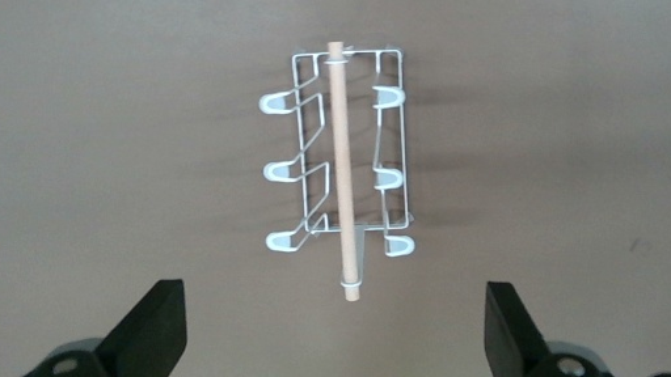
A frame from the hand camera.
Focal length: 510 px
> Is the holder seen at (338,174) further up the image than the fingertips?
Yes.
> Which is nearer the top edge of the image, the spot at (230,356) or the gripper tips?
The gripper tips are closer to the top edge than the spot at (230,356).
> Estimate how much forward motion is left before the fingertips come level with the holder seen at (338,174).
Still 12.2 inches.
